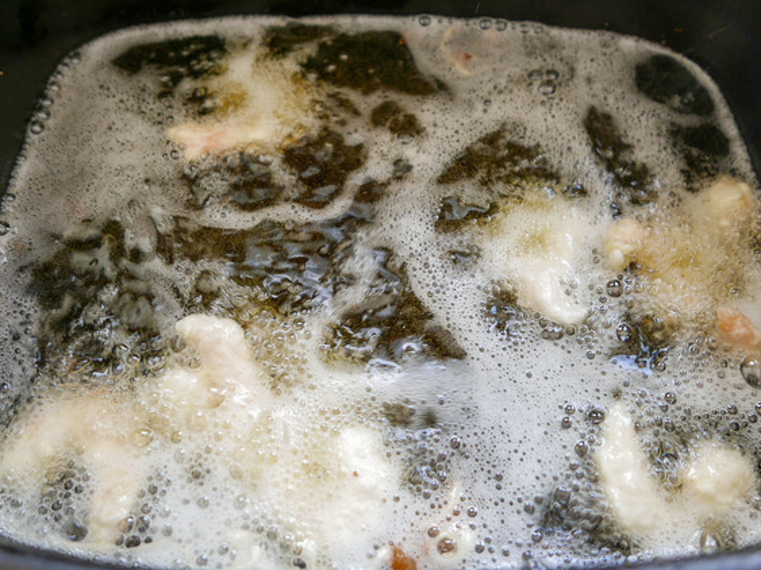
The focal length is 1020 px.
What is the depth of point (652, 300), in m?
0.349
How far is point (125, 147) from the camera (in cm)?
37.8
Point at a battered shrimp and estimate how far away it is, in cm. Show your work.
Pixel: (87, 445)
Edge pixels: (20, 418), (139, 486)
Size in the image = √((139 − 20)² + (486 − 418)²) = 137 px
Actual size ≈ 4.3 cm
Depth = focal length × actual size / size in the image = 1020 × 4.3 / 137 = 32.0 cm
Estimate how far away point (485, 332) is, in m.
0.345
